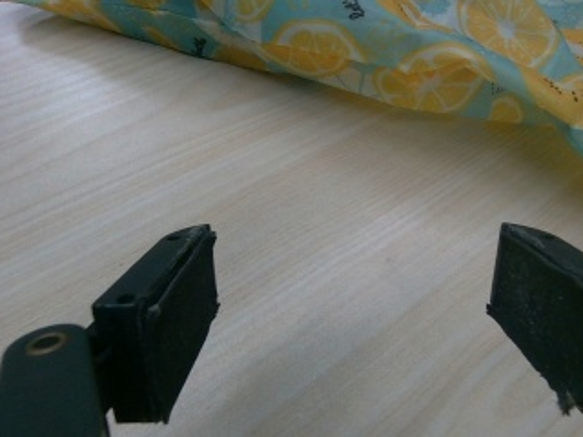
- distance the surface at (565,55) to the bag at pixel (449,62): 69 mm
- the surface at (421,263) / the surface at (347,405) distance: 61 mm
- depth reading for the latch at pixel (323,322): not in view
